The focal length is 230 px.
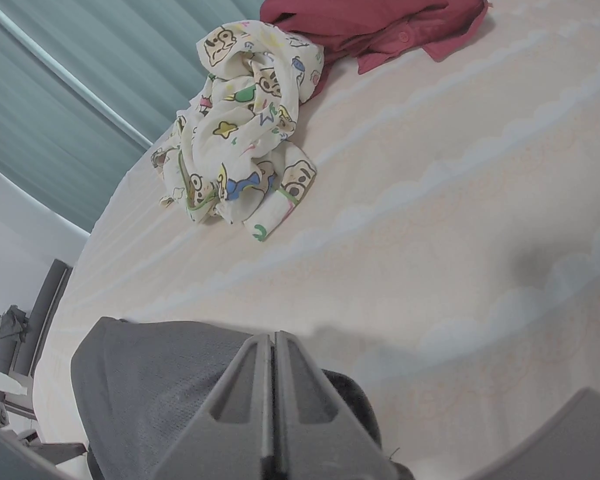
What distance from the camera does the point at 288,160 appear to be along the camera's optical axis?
0.18 m

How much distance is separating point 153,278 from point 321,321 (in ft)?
0.73

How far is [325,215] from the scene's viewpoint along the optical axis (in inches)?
5.64

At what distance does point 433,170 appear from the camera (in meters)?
0.12

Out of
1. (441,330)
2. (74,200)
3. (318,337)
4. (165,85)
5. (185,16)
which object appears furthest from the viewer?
(74,200)

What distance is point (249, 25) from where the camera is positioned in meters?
0.16

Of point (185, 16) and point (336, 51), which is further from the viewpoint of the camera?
point (185, 16)

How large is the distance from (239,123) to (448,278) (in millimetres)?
180

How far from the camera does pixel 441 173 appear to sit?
11.2 centimetres

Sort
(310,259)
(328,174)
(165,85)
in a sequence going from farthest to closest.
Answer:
1. (165,85)
2. (328,174)
3. (310,259)

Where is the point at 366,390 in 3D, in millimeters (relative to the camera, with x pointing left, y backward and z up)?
(-30, -87, -64)

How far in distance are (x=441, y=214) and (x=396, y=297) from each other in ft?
0.15

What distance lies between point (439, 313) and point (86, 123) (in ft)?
6.77

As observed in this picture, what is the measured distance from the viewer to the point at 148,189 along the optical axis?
1.613ft

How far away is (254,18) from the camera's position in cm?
87.2

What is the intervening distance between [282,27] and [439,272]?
0.866 ft

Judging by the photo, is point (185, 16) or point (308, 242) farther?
point (185, 16)

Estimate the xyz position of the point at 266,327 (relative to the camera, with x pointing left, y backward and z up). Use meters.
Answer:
(0.019, -0.128, -0.052)

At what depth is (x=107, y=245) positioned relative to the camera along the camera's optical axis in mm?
507

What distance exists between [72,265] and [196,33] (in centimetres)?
245.4

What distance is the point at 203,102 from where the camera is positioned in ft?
0.78

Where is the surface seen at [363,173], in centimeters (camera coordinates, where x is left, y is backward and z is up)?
(-4.2, -14.3, 4.3)

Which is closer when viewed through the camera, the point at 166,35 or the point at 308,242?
the point at 308,242
